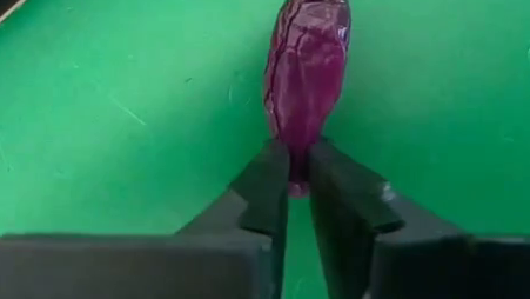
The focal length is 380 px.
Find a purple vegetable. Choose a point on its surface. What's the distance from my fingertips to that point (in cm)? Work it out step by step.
Where the fingertips would meet: pixel (298, 162), depth ~ 11.0 cm
Purple vegetable: pixel (303, 62), depth ~ 9.7 cm
Forward = object depth - fingertip depth = 9.7 - 11.0 = -1.3 cm
Right of the fingertips ~ 0.0 cm
Down from the fingertips ~ -2.7 cm
Straight-line distance = sqrt(forward**2 + right**2 + down**2) = sqrt((-1.3)**2 + 0.0**2 + (-2.7)**2) = 3.0 cm
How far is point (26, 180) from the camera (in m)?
0.121
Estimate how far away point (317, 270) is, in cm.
11.8
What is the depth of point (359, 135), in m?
0.115
